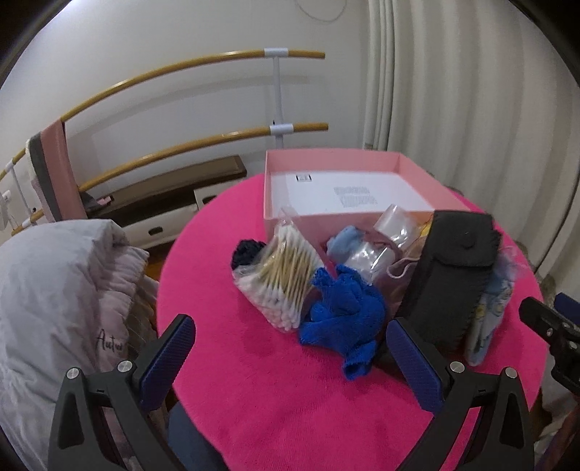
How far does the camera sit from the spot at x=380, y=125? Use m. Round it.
About 1.40 meters.

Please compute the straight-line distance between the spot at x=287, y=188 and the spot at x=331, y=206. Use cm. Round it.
About 12 centimeters.

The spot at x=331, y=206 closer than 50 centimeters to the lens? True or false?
True.

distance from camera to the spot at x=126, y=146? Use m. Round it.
About 1.23 meters.

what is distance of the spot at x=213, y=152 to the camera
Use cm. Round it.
About 153 centimeters.

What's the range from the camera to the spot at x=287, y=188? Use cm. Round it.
About 49 centimeters.

